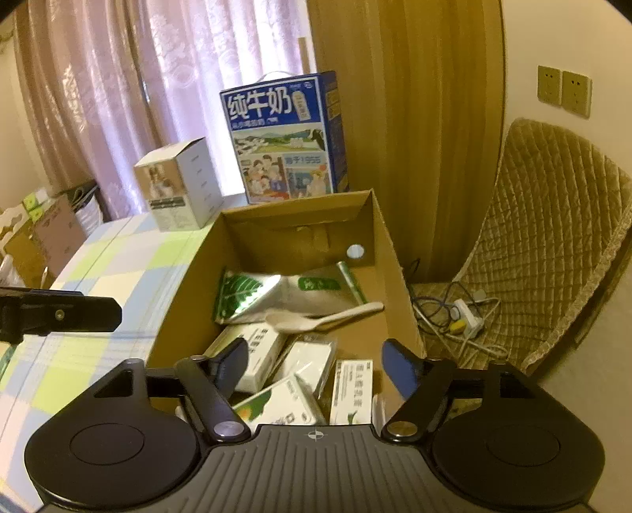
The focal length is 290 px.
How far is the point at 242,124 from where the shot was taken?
53.3 cm

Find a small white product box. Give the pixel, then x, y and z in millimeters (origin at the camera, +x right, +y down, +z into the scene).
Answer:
(178, 186), at (-278, -182, 549)

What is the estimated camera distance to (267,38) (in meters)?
1.036

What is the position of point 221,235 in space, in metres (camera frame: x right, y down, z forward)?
(-0.122, -0.052, 0.382)

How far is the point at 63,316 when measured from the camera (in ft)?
0.330

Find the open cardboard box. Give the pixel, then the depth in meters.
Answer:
[186, 300], 0.284 meters

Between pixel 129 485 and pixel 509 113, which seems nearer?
pixel 129 485

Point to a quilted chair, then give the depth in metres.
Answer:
(553, 237), 0.447 metres

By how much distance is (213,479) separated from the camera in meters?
0.042

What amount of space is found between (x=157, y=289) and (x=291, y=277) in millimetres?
285

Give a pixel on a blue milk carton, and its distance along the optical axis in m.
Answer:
[284, 138], 0.527 m

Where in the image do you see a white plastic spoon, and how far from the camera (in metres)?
[316,323], 0.349 metres

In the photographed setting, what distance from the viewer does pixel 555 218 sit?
434 millimetres

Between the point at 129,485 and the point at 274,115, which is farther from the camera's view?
the point at 274,115

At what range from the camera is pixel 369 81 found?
562mm

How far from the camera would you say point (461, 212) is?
0.792m

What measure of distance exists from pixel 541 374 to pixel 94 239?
130.1 cm

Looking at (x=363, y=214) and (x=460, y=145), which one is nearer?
(x=363, y=214)

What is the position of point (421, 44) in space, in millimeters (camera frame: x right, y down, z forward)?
(248, -527, 496)

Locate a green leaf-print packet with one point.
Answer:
[253, 292]

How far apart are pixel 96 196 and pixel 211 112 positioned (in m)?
0.831

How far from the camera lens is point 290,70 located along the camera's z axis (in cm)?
116.3

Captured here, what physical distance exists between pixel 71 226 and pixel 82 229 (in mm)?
99
